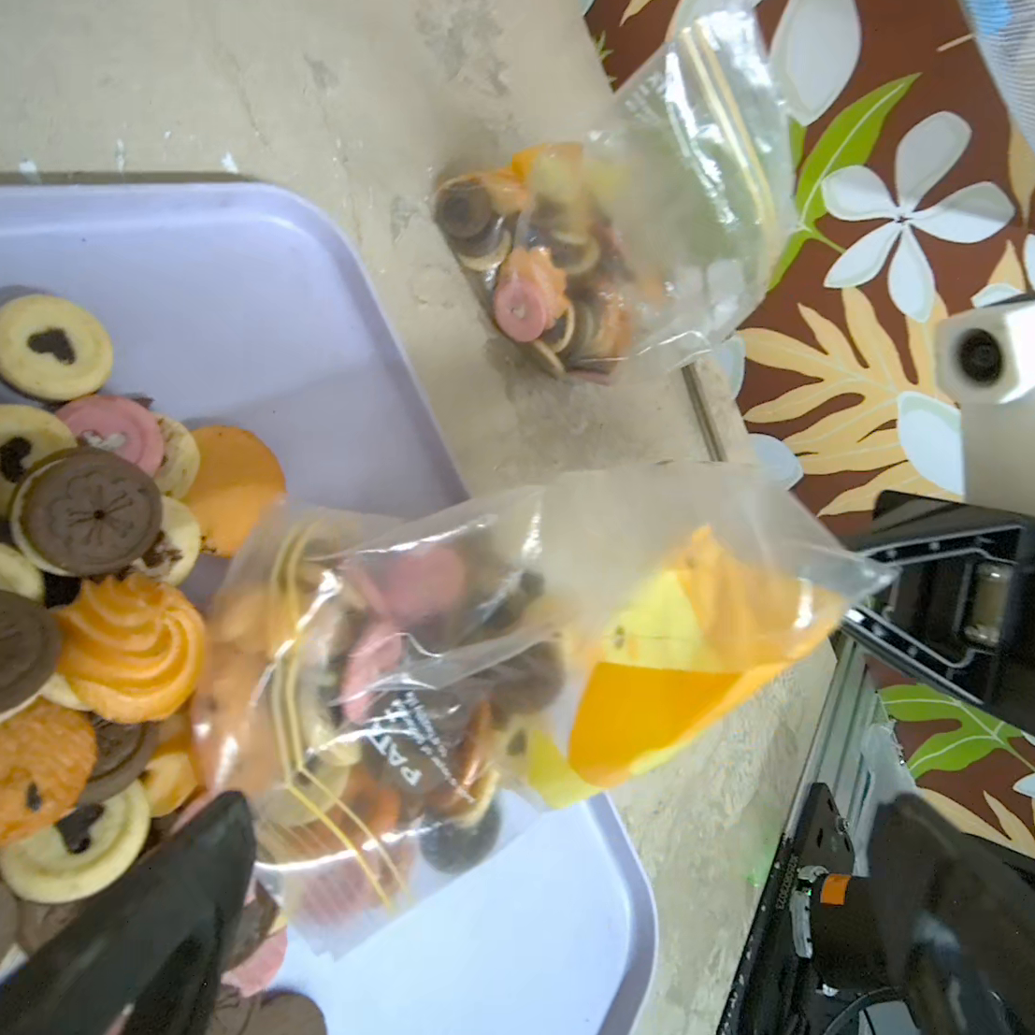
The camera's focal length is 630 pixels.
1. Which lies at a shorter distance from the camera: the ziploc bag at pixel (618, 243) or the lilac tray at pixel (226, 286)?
the lilac tray
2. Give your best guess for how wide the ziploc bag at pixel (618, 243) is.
17.2 centimeters
